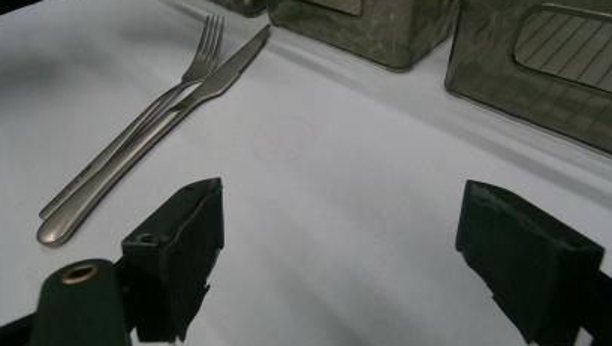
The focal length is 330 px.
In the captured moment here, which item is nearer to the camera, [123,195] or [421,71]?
[123,195]

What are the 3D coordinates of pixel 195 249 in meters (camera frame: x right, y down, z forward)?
(-0.025, 0.017, 0.073)

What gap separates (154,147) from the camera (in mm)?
212

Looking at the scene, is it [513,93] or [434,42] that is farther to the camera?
[434,42]

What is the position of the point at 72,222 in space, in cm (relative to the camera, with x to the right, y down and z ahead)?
(-12.7, 2.7, 17.6)

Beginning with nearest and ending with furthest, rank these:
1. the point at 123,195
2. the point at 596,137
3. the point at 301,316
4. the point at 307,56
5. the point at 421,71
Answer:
1. the point at 301,316
2. the point at 596,137
3. the point at 123,195
4. the point at 421,71
5. the point at 307,56

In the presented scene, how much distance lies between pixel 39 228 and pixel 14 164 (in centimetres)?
7.9

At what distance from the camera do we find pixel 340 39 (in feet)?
0.794

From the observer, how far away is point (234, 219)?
6.56 inches

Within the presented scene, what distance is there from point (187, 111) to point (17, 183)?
0.117 m

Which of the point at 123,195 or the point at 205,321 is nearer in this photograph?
the point at 205,321

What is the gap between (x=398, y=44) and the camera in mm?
208

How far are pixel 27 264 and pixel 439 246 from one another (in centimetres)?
20.5

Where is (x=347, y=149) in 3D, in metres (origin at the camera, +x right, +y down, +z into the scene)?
(0.024, -0.014, 0.186)

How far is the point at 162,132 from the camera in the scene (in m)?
0.216

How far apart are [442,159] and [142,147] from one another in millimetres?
181

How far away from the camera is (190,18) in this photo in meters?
0.333

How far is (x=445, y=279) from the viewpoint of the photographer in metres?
0.132

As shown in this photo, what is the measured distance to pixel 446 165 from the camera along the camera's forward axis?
168 millimetres

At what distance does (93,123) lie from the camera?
0.239m

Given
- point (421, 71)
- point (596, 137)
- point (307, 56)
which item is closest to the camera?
point (596, 137)

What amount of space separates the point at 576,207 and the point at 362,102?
4.83 inches

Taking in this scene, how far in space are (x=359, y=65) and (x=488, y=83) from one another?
0.290 feet
